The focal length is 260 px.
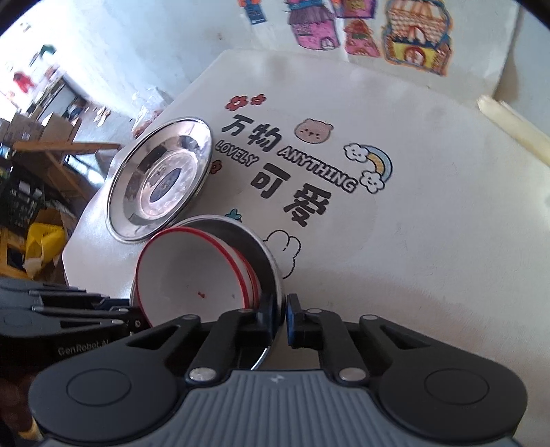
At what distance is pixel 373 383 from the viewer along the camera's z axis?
0.175 ft

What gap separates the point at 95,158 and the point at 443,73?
7.941 feet

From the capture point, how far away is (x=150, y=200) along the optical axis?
271 millimetres

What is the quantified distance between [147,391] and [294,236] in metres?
0.176

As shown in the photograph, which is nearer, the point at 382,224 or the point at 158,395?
the point at 158,395

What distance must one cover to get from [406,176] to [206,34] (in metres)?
0.473

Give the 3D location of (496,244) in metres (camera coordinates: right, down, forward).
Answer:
(0.180, 0.004, 0.152)

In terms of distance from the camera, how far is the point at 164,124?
0.281 meters

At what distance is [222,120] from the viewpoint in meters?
0.296

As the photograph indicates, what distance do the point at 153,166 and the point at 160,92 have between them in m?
0.765

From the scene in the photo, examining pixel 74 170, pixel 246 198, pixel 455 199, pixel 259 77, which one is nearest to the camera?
pixel 455 199

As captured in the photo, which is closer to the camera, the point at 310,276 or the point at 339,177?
the point at 310,276

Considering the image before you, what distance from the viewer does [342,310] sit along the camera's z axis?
178mm

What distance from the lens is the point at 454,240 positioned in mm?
167

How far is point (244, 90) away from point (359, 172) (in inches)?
8.34

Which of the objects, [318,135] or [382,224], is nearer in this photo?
[382,224]

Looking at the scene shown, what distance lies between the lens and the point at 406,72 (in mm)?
228

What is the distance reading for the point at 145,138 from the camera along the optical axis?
11.33 inches

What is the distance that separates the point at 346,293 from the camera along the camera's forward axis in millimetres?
182

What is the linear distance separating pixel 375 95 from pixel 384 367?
0.910 feet

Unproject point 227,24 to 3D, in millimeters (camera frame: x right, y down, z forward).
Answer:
(-90, -377, 321)

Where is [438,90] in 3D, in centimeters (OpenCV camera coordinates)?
(18.3, -17.1, 21.3)

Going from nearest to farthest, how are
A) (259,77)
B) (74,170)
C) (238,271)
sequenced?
(238,271), (259,77), (74,170)
